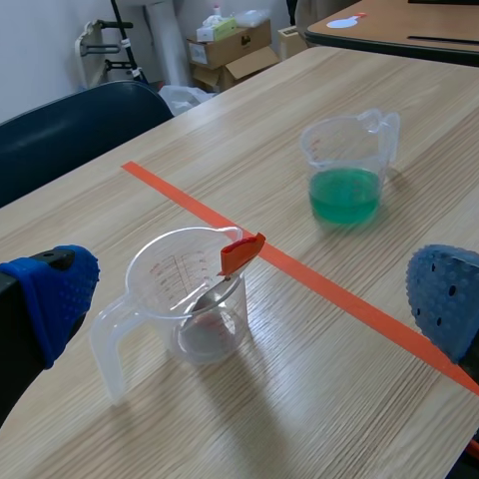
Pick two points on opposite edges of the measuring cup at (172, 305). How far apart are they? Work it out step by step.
True size ~ 10.7 cm
Edges: (147, 244), (196, 363)
Size in the image = sqrt((196 - 147)**2 + (363 - 244)**2) = 129 px
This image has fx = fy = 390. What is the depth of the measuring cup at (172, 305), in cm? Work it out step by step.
Depth = focal length * true size / size in the image = 390 * 10.7 / 129 = 32.3 cm
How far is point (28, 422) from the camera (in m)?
0.320
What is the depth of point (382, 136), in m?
0.406
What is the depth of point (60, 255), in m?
0.097
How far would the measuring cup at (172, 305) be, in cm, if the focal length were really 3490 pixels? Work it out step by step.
Depth = focal length * true size / size in the image = 3490 * 10.7 / 129 = 289.5 cm
